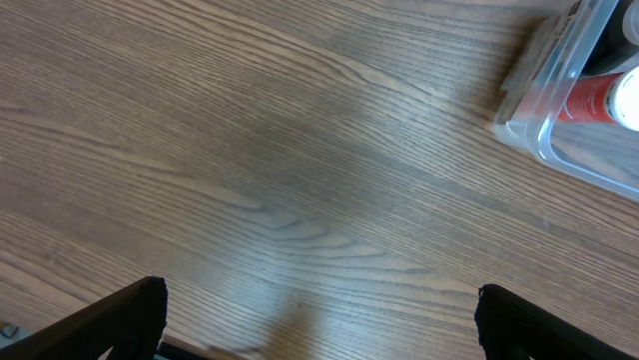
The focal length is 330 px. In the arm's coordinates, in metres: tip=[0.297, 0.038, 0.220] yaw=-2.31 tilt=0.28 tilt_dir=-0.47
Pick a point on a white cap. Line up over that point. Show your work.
White cap: at (624, 94)
Where the gripper would land: (337, 172)
Gap right in the picture ≈ 0.145 m
Gap up in the picture ≈ 0.066 m
Picture right, in the arm's axes = (cos(yaw), sin(yaw)) = (cos(-2.31), sin(-2.31)) = (-0.674, -0.739)
Picture up, in the arm's axes = (-sin(yaw), cos(yaw)) = (0.739, -0.674)
Move = gap right · picture right + gap up · picture up = 0.145 · (-0.674, -0.739) + 0.066 · (0.739, -0.674) = (-0.049, -0.152) m
New position = tip + move = (0.297, 0.038) + (-0.049, -0.152) = (0.248, -0.114) m
Length of the move = √((-0.049)² + (-0.152)²) = 0.160 m
Lined up to begin with (within 0.02 m)? 0.160 ≥ 0.02, so no
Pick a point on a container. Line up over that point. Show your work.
Container: at (589, 149)
Where the gripper would land: (337, 172)
Gap right in the picture ≈ 0.231 m
Gap up in the picture ≈ 0.028 m
Picture right, in the arm's axes = (cos(yaw), sin(yaw)) = (cos(-2.31), sin(-2.31)) = (-0.674, -0.739)
Picture up, in the arm's axes = (-sin(yaw), cos(yaw)) = (0.739, -0.674)
Move = gap right · picture right + gap up · picture up = 0.231 · (-0.674, -0.739) + 0.028 · (0.739, -0.674) = (-0.135, -0.190) m
New position = tip + move = (0.297, 0.038) + (-0.135, -0.190) = (0.162, -0.152) m
Length of the move = √((-0.135)² + (-0.190)²) = 0.233 m
Lined up to begin with (within 0.02 m)? 0.233 ≥ 0.02, so no
